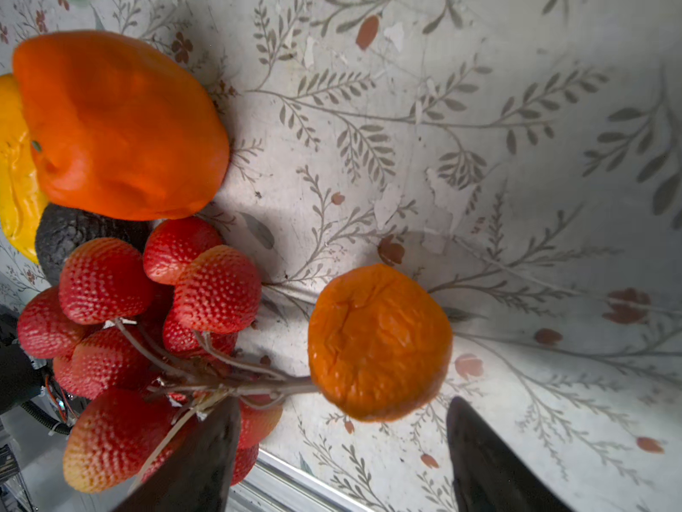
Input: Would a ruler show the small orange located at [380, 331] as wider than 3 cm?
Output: Yep.
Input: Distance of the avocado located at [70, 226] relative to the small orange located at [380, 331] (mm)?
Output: 174 mm.
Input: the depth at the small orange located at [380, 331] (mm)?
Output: 95 mm.
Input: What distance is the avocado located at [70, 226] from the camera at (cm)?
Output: 15.5 cm.
